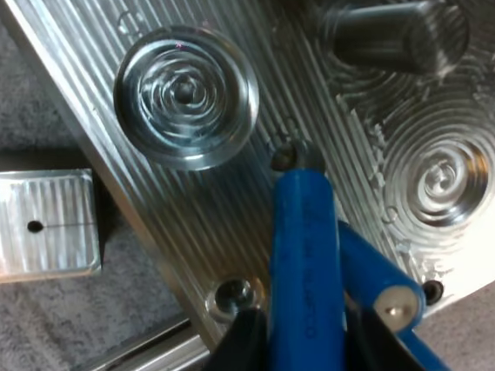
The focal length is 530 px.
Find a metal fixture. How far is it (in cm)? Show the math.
Pixel: (186, 91)
Opposite edges: (114, 98), (257, 98)
Apparent size = 257 - 114 = 143 px
Real size ≈ 4.1 cm
Depth = focal length · real size / apparent size = 530 · 4.1 / 143 = 15.2 cm
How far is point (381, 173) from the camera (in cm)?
17.6
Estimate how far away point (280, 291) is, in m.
0.109
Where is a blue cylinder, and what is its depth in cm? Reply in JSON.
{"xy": [305, 343], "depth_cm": 9.5}
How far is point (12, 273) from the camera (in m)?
0.181
